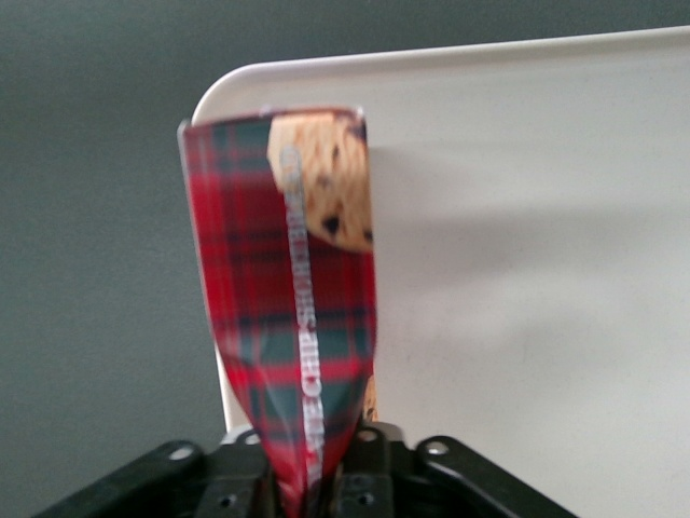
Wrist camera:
Query: Work out how far the box located at (291, 290) is from the camera's viewpoint. No need to be exact.
Result: 9 cm or so.
Query: Looking at this photo, is the spot at pixel (481, 89) farther from the camera than the spot at pixel (262, 436)? Write 1 for yes and 0 for no.
Result: 1
Query: So how far is the box located at (291, 290) from the spot at pixel (481, 89)? No need to be exact.
Result: 14 cm
Query: What distance is the spot at pixel (435, 442) from the camera at? No need to be exact.
Result: About 11 cm.
Query: Which is farther from the spot the photo was taken from, the spot at pixel (344, 221) or the spot at pixel (205, 342)?
Result: the spot at pixel (205, 342)
Query: Roughly how far is the spot at pixel (262, 436) from the spot at pixel (294, 411) in the actual scene? No need to be exact.
Result: 1 cm
